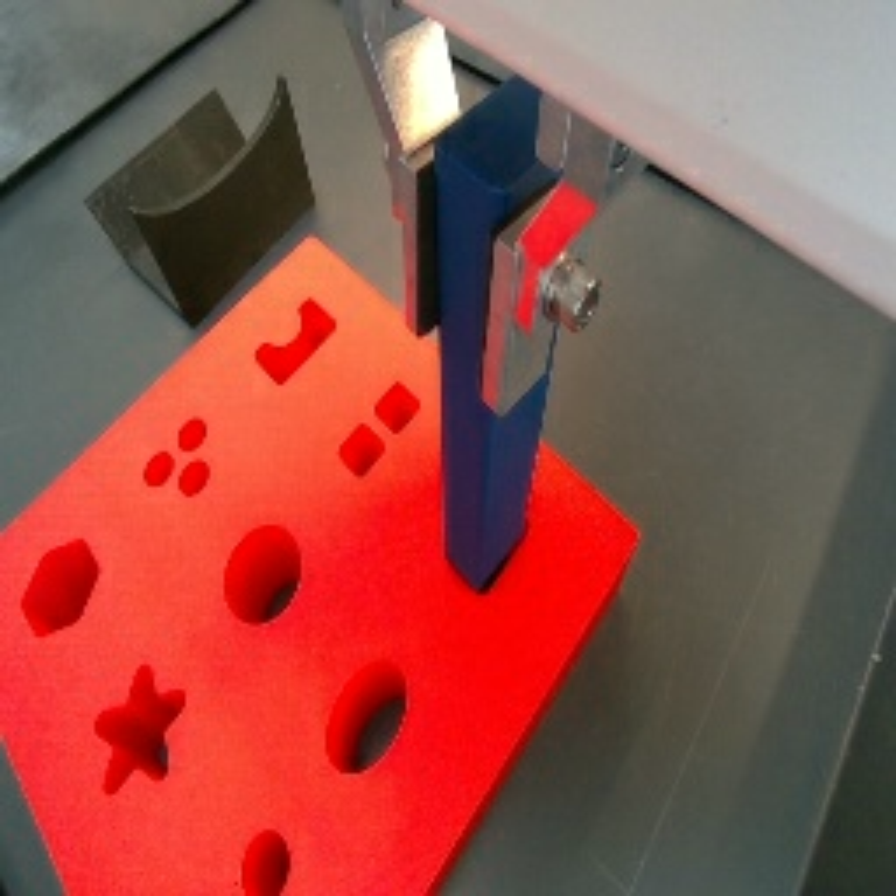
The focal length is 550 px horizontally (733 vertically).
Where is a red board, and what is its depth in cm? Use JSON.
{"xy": [180, 722], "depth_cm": 22.1}
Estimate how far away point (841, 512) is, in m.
0.285
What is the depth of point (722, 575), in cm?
27.7
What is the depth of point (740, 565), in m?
0.278
